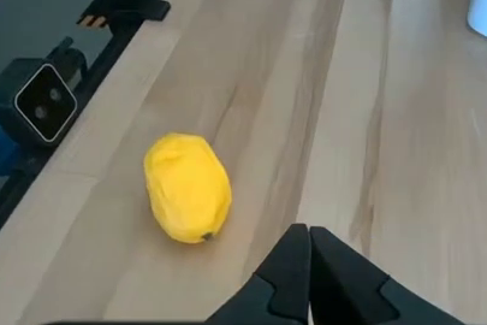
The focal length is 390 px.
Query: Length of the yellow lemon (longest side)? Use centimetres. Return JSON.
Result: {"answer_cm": 7}
